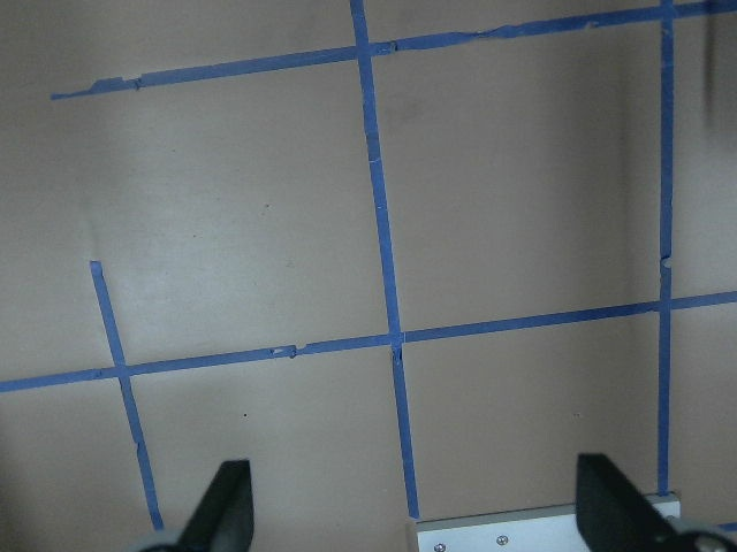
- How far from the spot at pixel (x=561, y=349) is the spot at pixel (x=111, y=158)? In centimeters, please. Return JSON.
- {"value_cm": 41.8}
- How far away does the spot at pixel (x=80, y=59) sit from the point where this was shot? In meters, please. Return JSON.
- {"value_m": 0.418}
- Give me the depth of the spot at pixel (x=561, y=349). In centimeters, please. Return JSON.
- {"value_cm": 48.0}
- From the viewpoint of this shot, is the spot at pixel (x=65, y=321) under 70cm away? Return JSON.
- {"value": true}
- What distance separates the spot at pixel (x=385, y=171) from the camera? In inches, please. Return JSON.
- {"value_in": 17.4}
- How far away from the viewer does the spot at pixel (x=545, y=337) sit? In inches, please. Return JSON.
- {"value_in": 18.8}
